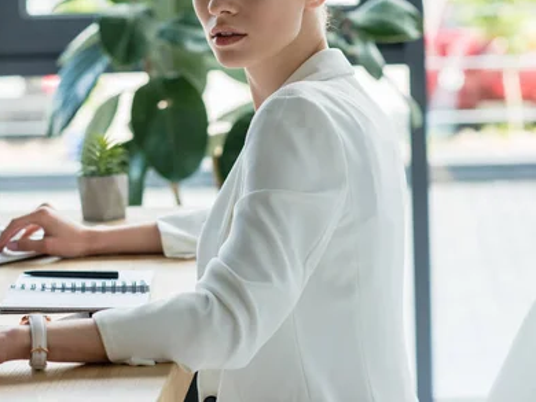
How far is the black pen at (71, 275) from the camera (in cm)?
231.9
